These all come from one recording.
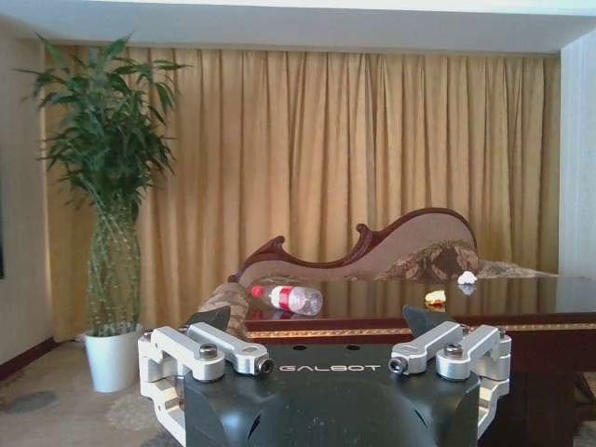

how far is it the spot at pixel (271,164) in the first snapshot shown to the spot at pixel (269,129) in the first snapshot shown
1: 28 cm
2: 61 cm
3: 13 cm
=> 1
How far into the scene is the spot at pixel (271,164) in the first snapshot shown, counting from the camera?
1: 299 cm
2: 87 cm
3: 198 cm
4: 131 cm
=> 1
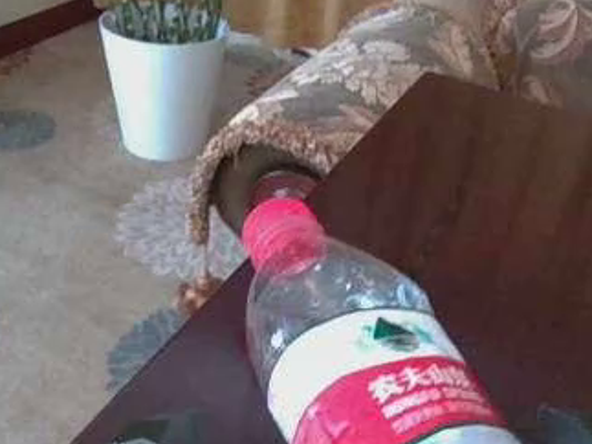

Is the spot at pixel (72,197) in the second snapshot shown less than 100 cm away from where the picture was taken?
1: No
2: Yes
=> 1
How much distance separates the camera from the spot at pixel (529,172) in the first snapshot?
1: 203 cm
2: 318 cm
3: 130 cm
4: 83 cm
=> 2
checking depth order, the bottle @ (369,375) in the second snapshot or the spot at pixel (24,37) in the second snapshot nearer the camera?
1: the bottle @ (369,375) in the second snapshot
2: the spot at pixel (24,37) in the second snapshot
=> 1
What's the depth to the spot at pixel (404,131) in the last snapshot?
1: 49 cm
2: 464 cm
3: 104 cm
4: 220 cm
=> 1
